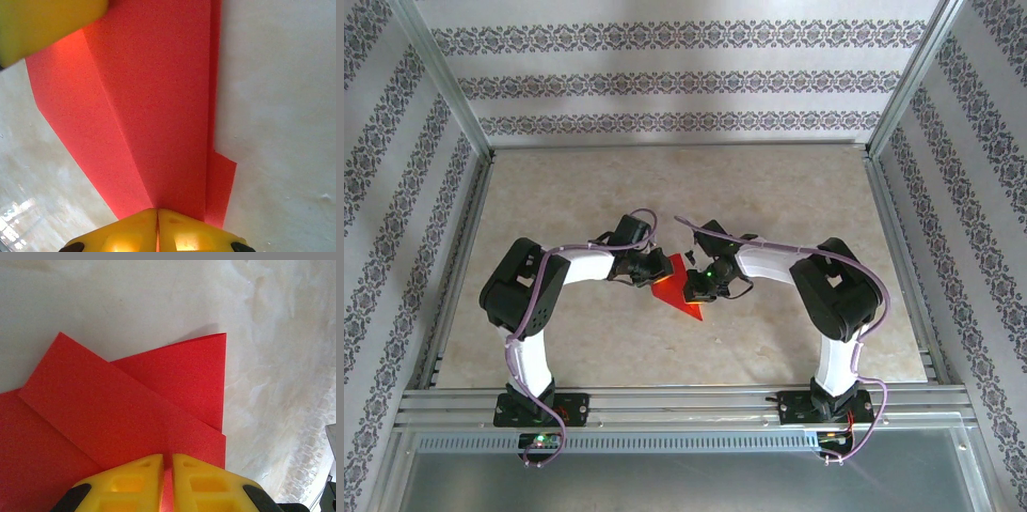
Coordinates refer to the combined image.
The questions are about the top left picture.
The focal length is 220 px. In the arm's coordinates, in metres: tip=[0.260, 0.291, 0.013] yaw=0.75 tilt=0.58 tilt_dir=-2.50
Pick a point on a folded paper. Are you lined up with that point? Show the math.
Folded paper: at (157, 112)
Where the gripper would land: (163, 214)
Error right in the image ~ 0.000 m
Error up in the image ~ 0.048 m
Image right, in the arm's axes = (cos(yaw), sin(yaw)) = (cos(0.75), sin(0.75)) = (0.732, 0.682)
Image up, in the arm's axes = (-sin(yaw), cos(yaw)) = (-0.682, 0.732)
Move = error right * image right + error up * image up = 0.000 * (0.732, 0.682) + 0.048 * (-0.682, 0.732) = (-0.033, 0.035) m
New position = tip + move = (0.260, 0.291) + (-0.033, 0.035) = (0.227, 0.326) m
Distance to move = sqrt((-0.033)**2 + 0.035**2) = 0.048 m
Lined up (within 0.02 m)? 0.048 >= 0.02, so no
